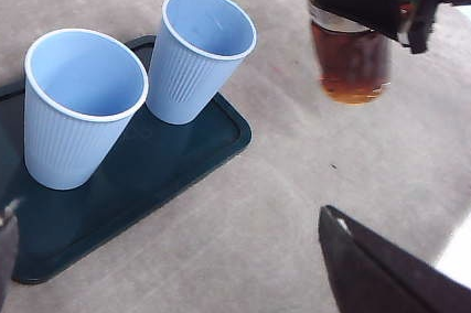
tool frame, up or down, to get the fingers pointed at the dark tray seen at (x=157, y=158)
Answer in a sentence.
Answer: For pointing at the dark tray seen at (x=157, y=158), the required vertical shift in gripper coordinates is down.
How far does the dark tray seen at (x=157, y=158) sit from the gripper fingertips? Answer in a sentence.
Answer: The straight-line distance between the gripper tips and the dark tray is 12.8 in.
